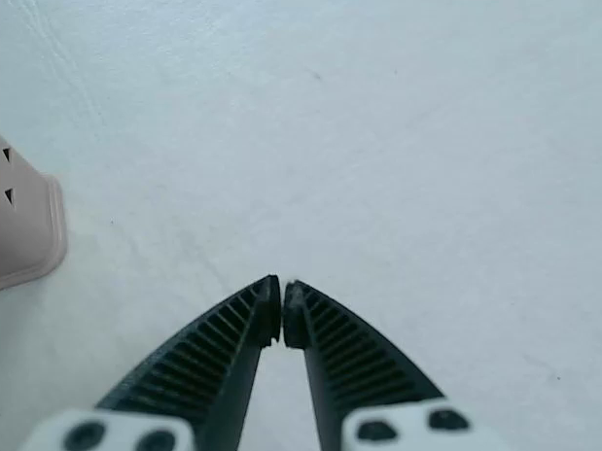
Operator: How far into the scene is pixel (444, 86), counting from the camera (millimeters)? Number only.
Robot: 292
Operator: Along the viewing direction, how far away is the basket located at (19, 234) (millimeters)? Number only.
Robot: 221
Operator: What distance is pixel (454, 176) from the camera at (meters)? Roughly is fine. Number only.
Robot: 0.26
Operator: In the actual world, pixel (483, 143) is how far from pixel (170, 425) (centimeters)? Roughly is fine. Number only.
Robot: 25
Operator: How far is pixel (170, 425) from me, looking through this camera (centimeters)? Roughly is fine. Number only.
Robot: 7
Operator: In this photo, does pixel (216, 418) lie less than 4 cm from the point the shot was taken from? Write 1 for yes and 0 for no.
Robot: 0
